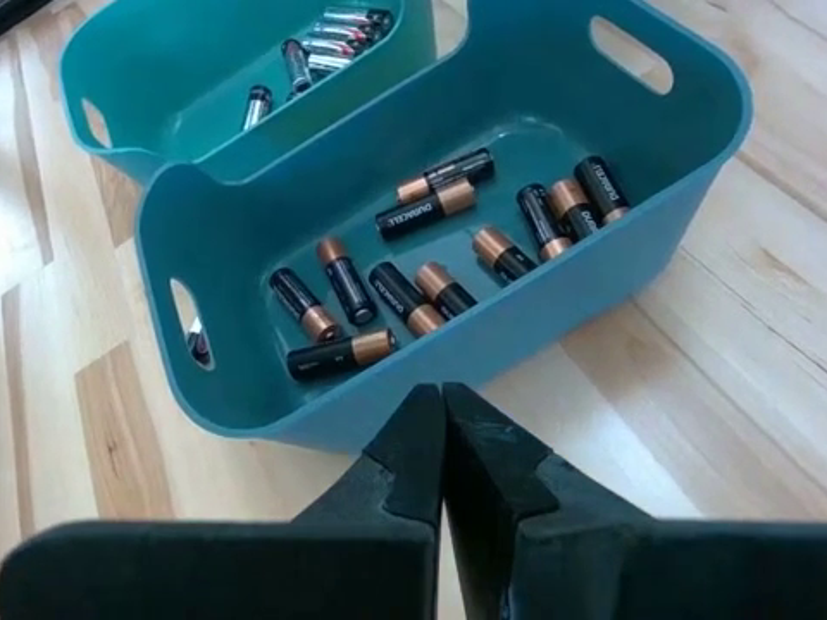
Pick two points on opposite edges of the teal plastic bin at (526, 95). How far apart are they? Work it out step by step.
Real span: about 20.3 cm
Opposite edges: (165, 362), (725, 57)
Span in the image = sqrt((725 - 165)^2 + (362 - 57)^2) = 638 px
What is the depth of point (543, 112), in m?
0.275
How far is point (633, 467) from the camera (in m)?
0.200
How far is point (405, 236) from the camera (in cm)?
27.8
